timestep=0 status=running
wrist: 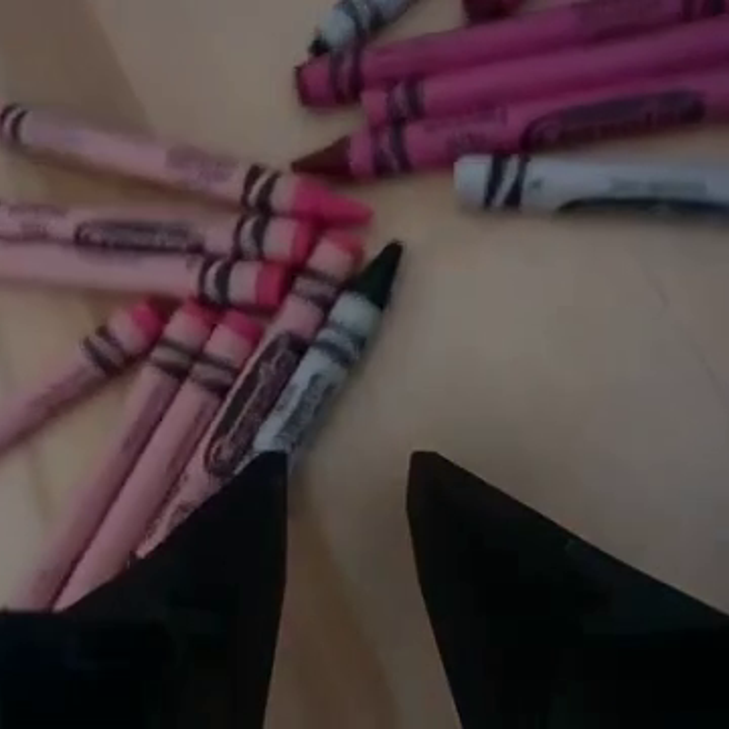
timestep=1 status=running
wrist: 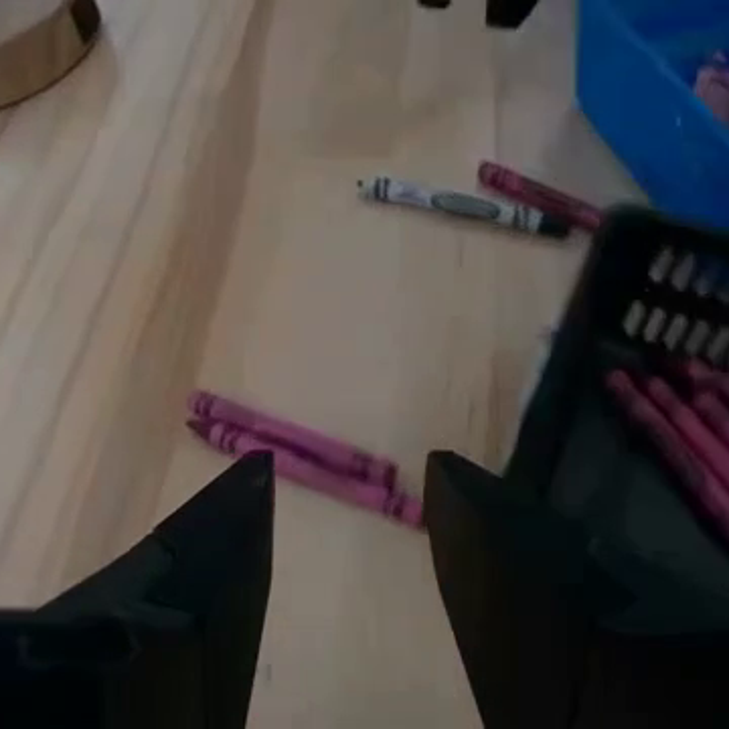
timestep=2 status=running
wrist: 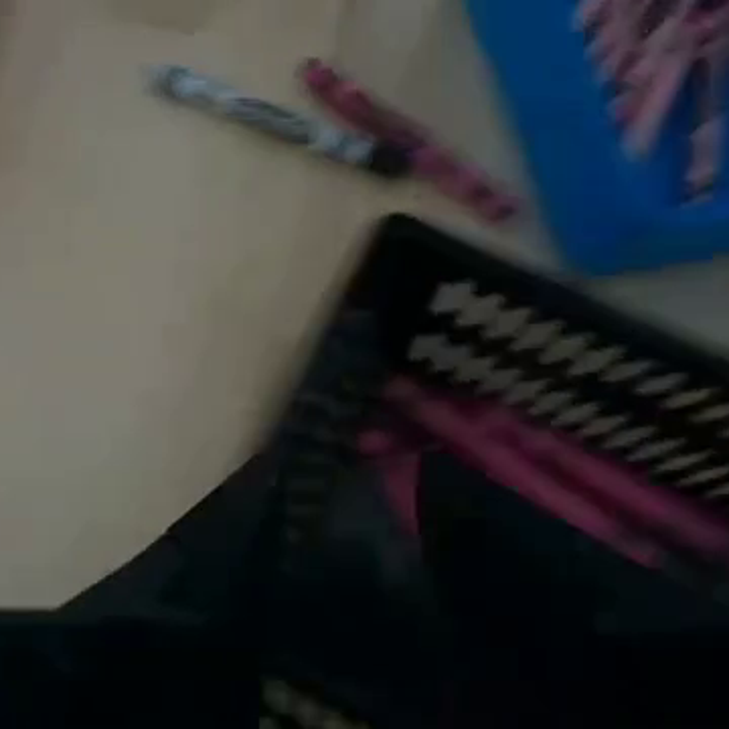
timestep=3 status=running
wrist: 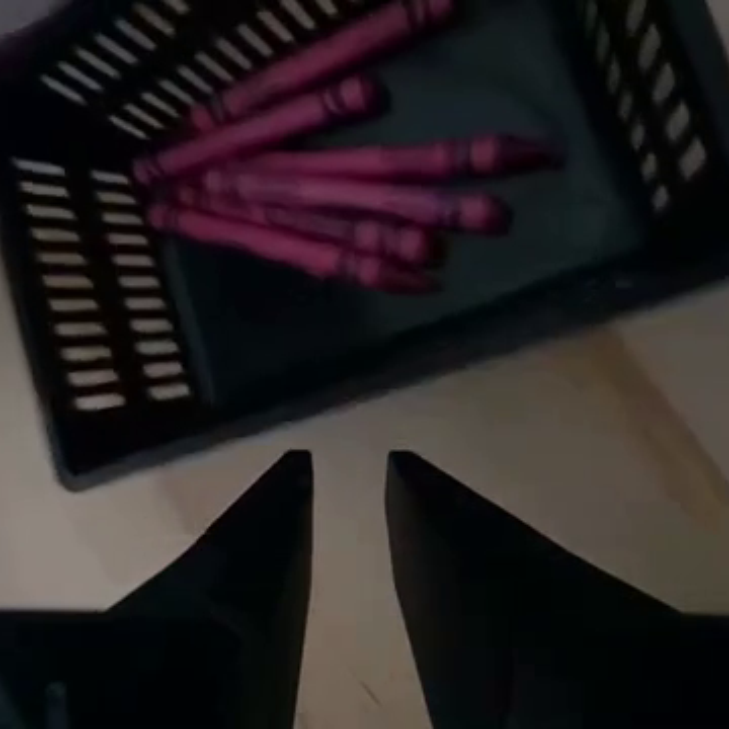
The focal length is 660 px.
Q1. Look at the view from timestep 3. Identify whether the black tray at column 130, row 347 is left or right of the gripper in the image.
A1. Pretty sure it's left.

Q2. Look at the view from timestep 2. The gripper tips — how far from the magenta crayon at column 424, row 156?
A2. Estimated at 13.5 centimeters.

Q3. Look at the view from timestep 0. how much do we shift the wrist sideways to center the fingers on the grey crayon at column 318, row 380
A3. 0.6 centimeters to the left, more or less.

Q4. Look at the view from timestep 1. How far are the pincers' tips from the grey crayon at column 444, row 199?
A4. Looks like 20.2 centimeters.

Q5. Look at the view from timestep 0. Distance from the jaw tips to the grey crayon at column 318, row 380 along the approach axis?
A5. Around 1.2 centimeters forward.

